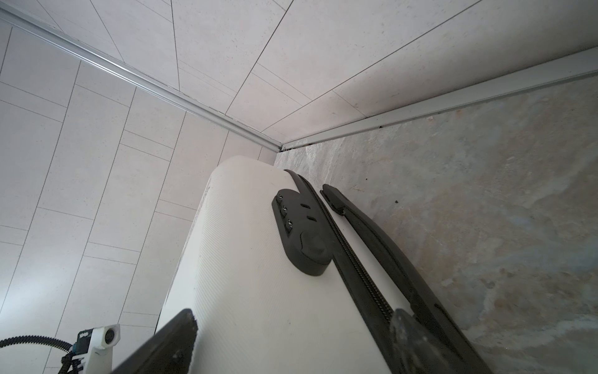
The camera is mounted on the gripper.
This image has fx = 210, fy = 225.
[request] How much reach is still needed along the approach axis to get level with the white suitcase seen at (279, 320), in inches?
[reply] 0.3 inches
